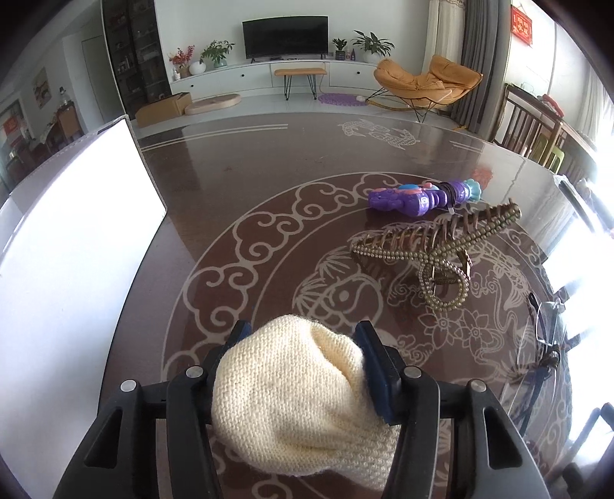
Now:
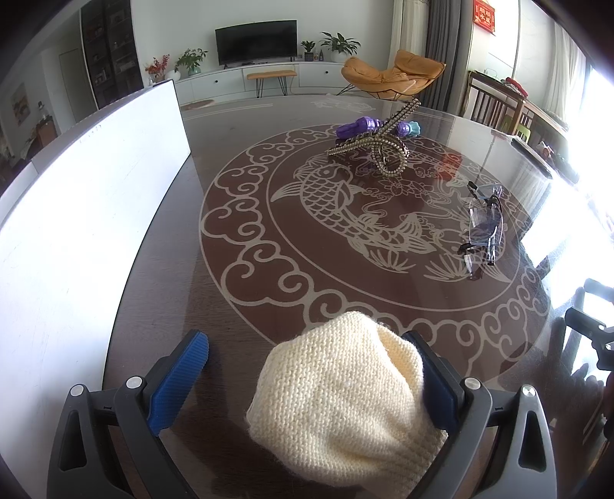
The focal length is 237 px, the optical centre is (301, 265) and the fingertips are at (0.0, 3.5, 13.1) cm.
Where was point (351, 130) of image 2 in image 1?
[393, 210]
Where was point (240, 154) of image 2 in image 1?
[226, 231]
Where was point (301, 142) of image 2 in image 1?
[315, 216]
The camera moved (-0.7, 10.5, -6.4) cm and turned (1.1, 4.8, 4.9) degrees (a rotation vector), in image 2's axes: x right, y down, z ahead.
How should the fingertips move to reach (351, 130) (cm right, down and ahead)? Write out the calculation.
Same point in image 1: (393, 210)
Lens distortion: too large to triangulate
Depth ≈ 22.0 cm
Right of the camera ≈ 5.4 cm
Down from the camera ≈ -14.6 cm
From the fingertips = (right, down, depth) − fingertips = (5.4, -14.6, 22.0) − (0.0, 3.5, 13.1) = (5.4, -18.1, 8.9) cm
Between the fingers? no
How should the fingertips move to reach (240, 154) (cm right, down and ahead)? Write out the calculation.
Same point in image 1: (226, 231)
Lens distortion: too large to triangulate
Depth ≈ 23.0 cm
Right of the camera ≈ -6.6 cm
Down from the camera ≈ -12.1 cm
From the fingertips = (right, down, depth) − fingertips = (-6.6, -12.1, 23.0) − (0.0, 3.5, 13.1) = (-6.6, -15.6, 9.9) cm
Between the fingers? no
